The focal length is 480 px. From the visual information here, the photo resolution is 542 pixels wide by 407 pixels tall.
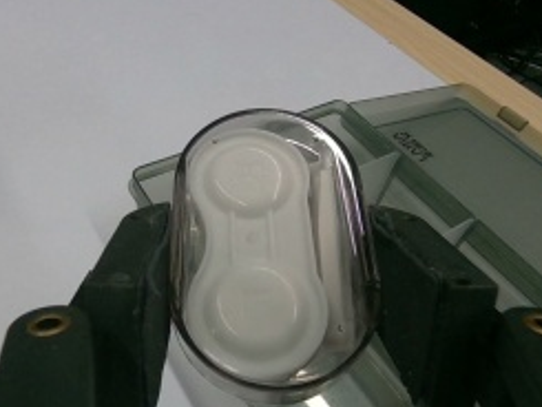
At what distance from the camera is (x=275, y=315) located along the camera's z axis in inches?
3.07

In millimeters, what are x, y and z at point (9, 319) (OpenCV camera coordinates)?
(-114, 51, 200)

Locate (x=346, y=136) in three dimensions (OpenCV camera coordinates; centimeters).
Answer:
(4.2, -3.8, 27.7)

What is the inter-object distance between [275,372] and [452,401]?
0.028 m

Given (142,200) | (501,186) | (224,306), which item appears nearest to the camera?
(224,306)

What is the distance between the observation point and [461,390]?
75 millimetres

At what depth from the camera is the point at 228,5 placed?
1.347 ft

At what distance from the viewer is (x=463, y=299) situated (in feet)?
0.232

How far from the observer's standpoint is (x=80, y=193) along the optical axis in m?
0.253

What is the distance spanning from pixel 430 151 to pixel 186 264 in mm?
251

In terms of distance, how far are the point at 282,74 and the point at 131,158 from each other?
0.450 ft

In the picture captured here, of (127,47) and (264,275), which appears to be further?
(127,47)

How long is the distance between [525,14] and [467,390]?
1.955 meters

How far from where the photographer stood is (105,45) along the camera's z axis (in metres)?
0.346

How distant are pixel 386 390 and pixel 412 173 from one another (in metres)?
0.106

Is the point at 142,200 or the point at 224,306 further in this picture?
the point at 142,200

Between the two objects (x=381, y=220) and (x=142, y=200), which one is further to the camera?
(x=142, y=200)

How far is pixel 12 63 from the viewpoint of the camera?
316mm

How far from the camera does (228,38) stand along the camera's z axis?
37.6 centimetres

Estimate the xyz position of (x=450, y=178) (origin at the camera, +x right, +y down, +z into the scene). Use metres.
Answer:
(0.105, -0.015, 0.294)

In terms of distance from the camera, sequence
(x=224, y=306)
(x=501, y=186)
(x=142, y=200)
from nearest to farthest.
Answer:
(x=224, y=306) → (x=142, y=200) → (x=501, y=186)

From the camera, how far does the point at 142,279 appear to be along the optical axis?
0.070 metres

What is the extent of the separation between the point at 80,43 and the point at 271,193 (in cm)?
31.6
